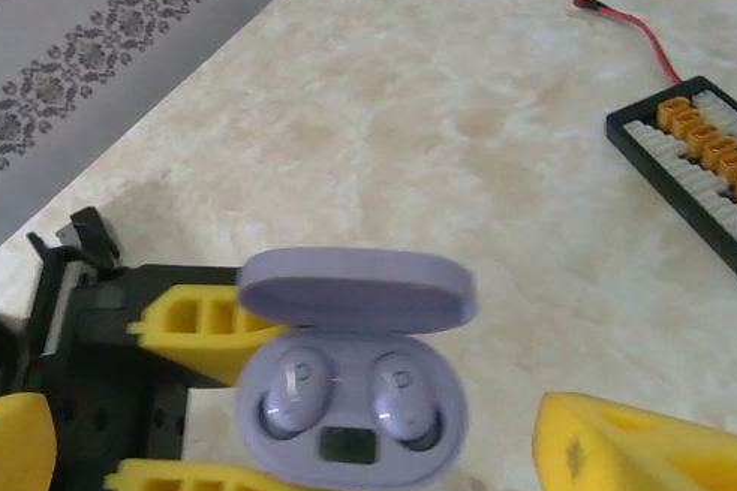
What's the forward offset of the case from the fingertips along the tool axis? A rough figure will do. Answer: 5 cm
Does the end effector need a leftward or rightward shift to align with the case? Answer: Right
How much approach distance remains between the fingertips and the pale earbud at (295, 403)? A rough figure will do. Answer: 4 cm
